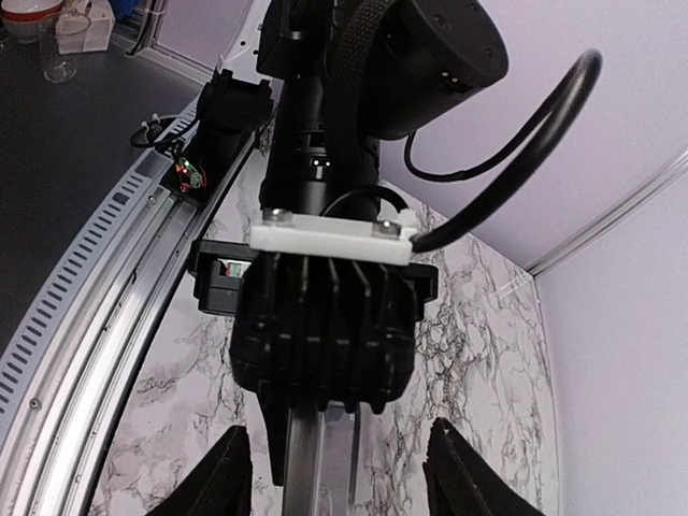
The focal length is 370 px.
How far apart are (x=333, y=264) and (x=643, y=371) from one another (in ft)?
2.44

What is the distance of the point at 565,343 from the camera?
0.69 m

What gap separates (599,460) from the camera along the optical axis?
0.49 m

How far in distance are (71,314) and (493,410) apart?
1.957ft

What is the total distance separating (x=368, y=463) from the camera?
379 mm

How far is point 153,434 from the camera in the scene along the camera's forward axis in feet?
0.94

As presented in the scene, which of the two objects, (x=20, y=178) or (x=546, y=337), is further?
(x=546, y=337)

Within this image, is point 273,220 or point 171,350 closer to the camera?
point 273,220

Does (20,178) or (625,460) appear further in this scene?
(625,460)

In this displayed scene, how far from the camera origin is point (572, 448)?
55.0 centimetres

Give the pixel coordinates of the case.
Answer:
[321, 461]

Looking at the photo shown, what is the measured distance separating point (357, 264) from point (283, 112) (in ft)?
0.41

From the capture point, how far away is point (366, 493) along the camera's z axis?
1.166 feet

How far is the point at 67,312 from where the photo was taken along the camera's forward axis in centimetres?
30.1

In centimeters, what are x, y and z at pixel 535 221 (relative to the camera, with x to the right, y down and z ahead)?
(46.9, -7.8, 77.8)

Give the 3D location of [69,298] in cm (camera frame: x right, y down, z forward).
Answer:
(-27.0, 4.3, 30.8)

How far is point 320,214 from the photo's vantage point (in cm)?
14.8

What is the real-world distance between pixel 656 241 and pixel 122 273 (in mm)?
936
